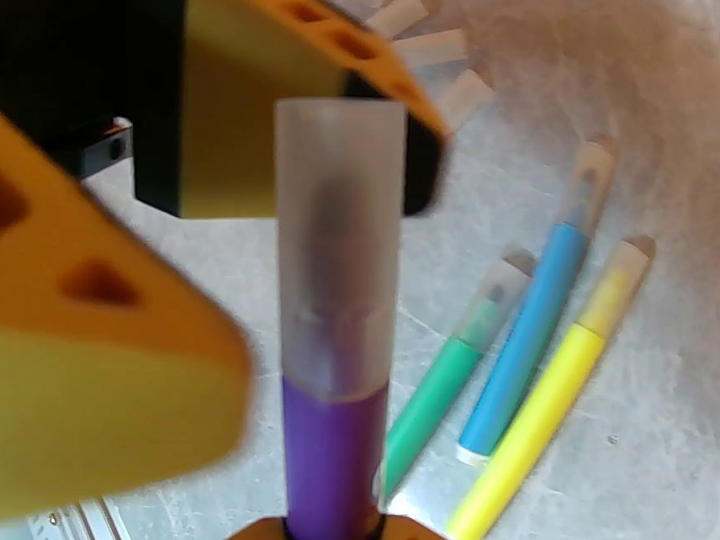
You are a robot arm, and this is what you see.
Sorting items by how far they are from the camera, closest first, does the translucent pen cap located at (338, 154) come after the green pen located at (506, 279)?
A: no
B: yes
-> A
If this photo were turned upside down, which would then appear higher in it: the yellow pen located at (547, 405) or the translucent pen cap located at (338, 154)?
A: the translucent pen cap
B: the yellow pen
-> B
Someone sees this photo reflected in a mirror. Which half, right or left, should they look at to find the blue pen located at (596, 160)?
A: right
B: left
-> B
Suppose the robot wants the green pen located at (506, 279) to leave its view as fast as possible. Should it rotate the camera right or left?
A: left
B: right
-> A
If I nudge the translucent pen cap located at (338, 154) closer to the green pen located at (506, 279), which way does it travel in the photo, left or right?
A: right
B: left
-> A
Were the yellow pen located at (547, 405) and the translucent pen cap located at (338, 154) swapped, would the camera then see the translucent pen cap located at (338, 154) to the left or right of the yellow pen located at (547, 405)?
A: right
B: left
-> A
